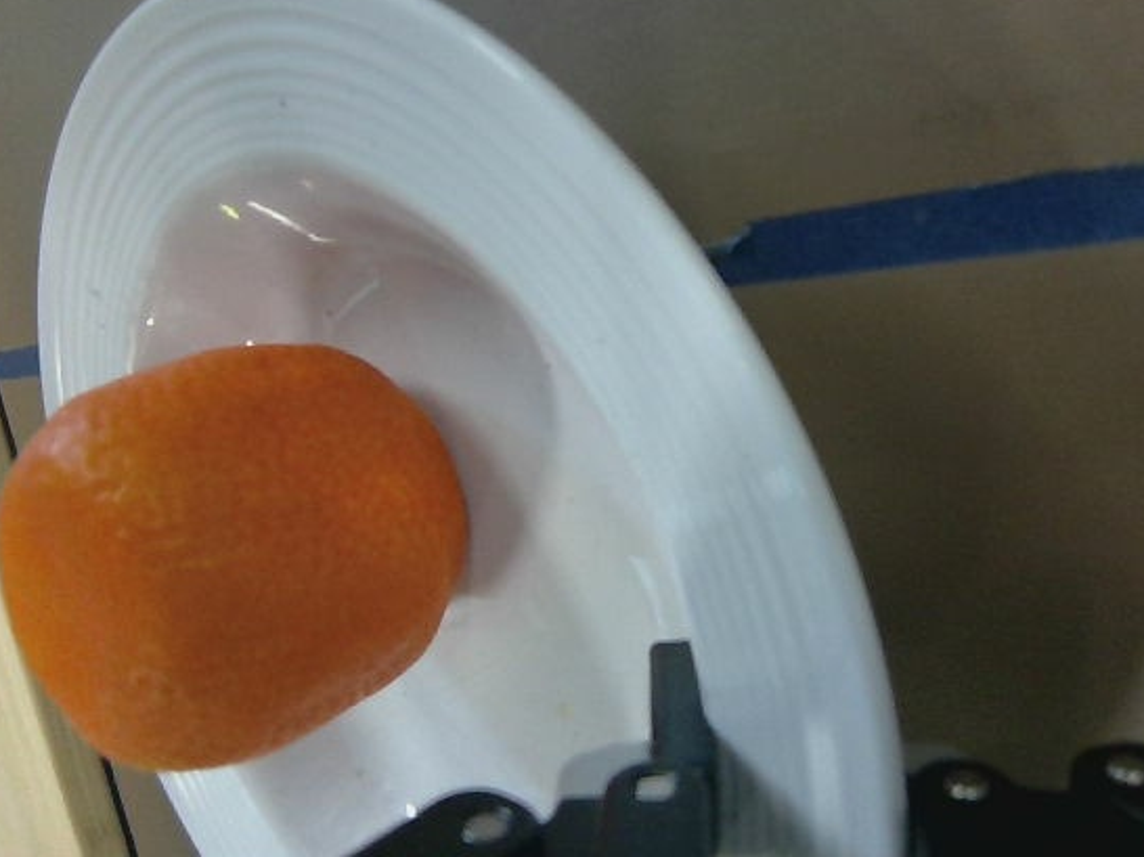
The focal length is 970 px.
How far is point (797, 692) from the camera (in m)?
0.104
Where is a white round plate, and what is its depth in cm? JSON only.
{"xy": [302, 156], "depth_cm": 14.5}
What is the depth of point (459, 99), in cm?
12.3
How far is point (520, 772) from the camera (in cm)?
19.6
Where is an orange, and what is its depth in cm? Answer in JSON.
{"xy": [233, 531], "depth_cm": 13.9}
